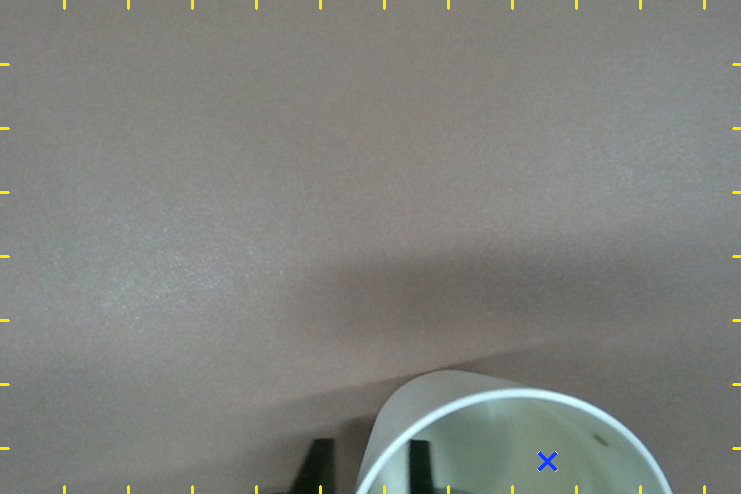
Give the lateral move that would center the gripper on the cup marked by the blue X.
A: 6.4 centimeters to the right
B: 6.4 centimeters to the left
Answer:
A
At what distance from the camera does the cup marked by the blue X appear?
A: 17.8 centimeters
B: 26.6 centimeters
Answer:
A
